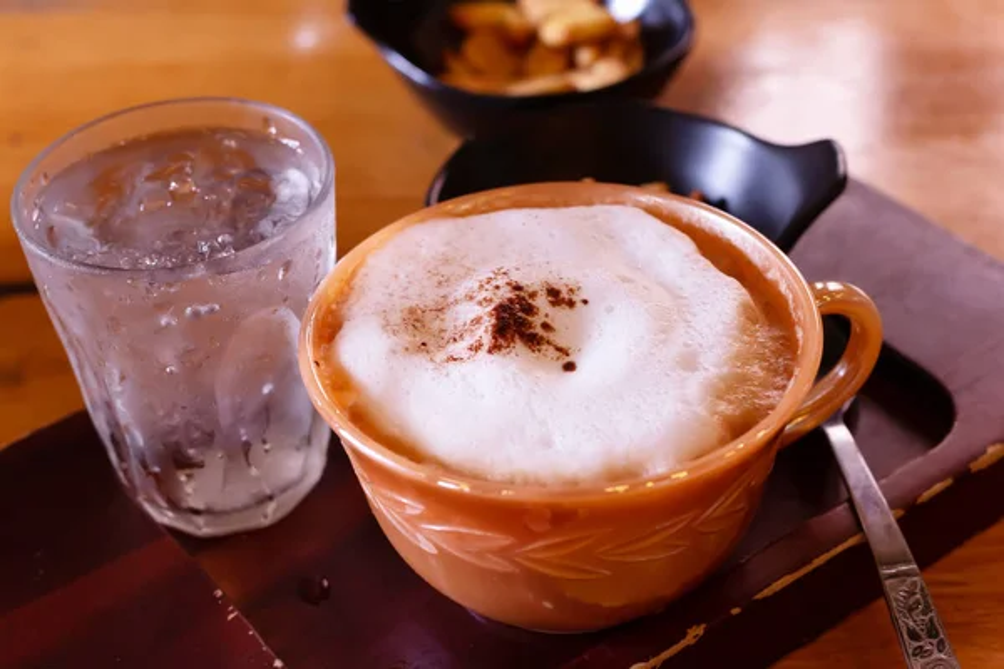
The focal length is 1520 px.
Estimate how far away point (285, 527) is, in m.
0.340
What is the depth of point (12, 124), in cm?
52.5
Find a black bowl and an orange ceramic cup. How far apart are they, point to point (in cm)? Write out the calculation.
Black bowl: pixel (656, 156), depth ≈ 42.3 cm
Orange ceramic cup: pixel (621, 515), depth ≈ 27.2 cm
Difference in the image plane ≈ 8.5 cm
Depth difference = 42.3 − 27.2 = 15.1 cm
Total distance = √(difference in the image plane² + depth difference²) = √(8.5² + 15.1²) = 17.3 cm
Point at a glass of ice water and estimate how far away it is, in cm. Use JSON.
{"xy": [189, 300], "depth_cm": 31.5}
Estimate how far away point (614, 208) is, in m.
0.331
